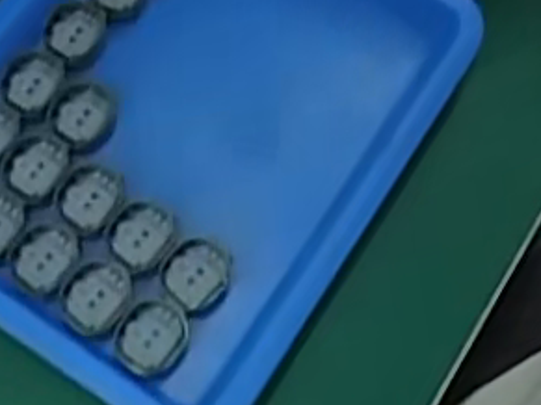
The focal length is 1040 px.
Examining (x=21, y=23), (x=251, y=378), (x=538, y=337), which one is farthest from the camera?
(x=538, y=337)

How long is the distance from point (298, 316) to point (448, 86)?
11.1 cm

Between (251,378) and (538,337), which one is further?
(538,337)

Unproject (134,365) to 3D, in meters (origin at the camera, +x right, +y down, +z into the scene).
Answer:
(-0.051, 0.061, 0.394)

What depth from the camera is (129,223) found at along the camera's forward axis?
16.07 inches

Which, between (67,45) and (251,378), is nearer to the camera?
(251,378)

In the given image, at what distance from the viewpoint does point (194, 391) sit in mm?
390

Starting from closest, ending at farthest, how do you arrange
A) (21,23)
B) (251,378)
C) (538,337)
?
(251,378), (21,23), (538,337)

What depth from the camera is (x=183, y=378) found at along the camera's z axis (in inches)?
15.45

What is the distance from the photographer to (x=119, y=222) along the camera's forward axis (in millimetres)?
408

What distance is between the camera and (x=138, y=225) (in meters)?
0.408

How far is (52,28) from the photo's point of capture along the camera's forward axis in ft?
1.419

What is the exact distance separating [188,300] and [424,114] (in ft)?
0.389

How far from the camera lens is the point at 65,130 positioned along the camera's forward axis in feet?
1.381

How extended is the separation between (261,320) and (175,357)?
35 millimetres

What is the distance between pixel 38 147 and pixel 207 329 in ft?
0.327

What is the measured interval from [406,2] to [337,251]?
0.368 feet

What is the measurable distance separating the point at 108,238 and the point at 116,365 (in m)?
0.049

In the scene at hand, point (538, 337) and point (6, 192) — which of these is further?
point (538, 337)

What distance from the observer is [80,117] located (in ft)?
1.388

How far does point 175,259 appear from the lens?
40.7 centimetres

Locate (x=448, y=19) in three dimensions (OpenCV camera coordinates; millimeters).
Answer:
(73, -75, 433)

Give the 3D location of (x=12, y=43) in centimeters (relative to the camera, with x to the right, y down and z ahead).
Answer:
(-10.7, -6.6, 42.3)
